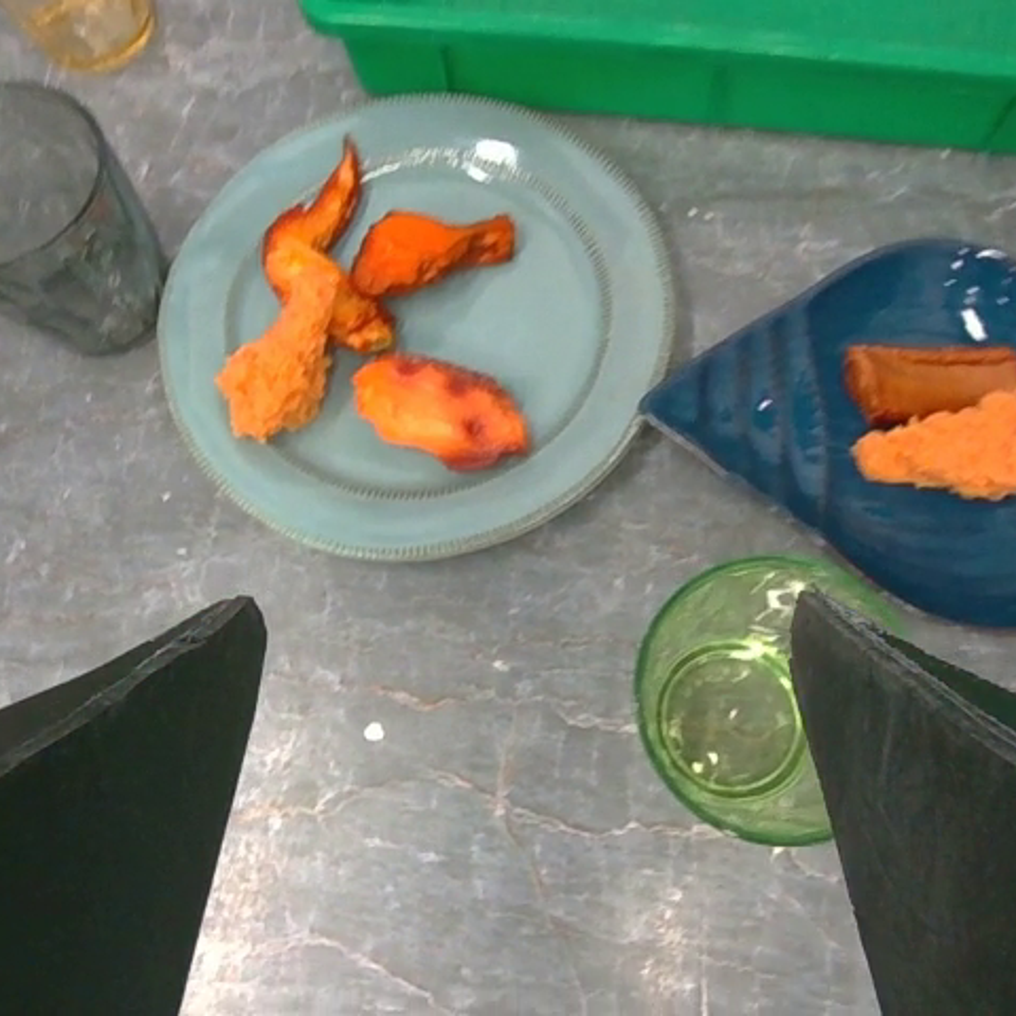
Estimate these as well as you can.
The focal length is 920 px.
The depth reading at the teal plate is 0.395 metres.
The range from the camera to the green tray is 0.361 metres.
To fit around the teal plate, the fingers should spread 0.217 metres.
